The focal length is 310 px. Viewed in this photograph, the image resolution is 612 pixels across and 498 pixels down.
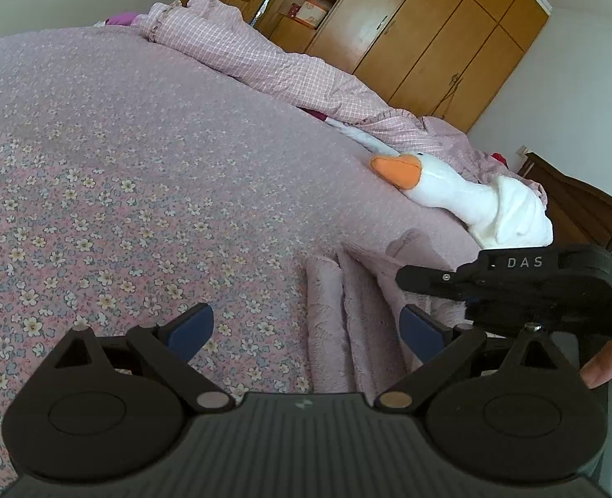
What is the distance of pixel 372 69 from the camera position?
7.379 feet

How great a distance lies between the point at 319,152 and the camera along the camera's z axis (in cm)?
57.8

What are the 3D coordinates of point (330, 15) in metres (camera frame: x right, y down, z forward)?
(0.198, -1.878, 1.990)

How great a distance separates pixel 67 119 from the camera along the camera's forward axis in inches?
9.23

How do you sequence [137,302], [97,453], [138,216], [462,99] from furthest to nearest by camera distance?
[462,99] → [138,216] → [137,302] → [97,453]

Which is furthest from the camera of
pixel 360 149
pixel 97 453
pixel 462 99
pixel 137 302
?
pixel 462 99

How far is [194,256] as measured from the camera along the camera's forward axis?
0.227 meters

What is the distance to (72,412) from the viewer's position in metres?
0.045

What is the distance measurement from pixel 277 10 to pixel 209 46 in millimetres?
2359

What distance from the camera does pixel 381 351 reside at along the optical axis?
0.248 m

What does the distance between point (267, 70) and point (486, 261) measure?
28.10 inches

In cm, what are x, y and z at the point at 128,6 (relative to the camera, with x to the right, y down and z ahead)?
(-143.6, -192.7, 160.5)

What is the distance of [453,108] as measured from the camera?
241.5cm

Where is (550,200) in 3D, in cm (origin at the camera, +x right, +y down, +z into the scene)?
(147.5, -27.2, 142.7)

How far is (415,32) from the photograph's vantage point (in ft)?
6.613

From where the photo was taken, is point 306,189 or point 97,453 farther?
point 306,189

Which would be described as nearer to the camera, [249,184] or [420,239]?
[420,239]

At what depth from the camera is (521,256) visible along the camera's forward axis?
145 mm

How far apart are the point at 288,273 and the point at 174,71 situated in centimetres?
47.9

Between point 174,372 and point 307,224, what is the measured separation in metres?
0.296

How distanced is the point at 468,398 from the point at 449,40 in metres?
2.939

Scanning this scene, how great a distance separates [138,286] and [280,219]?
0.181 meters

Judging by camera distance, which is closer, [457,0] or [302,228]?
[302,228]
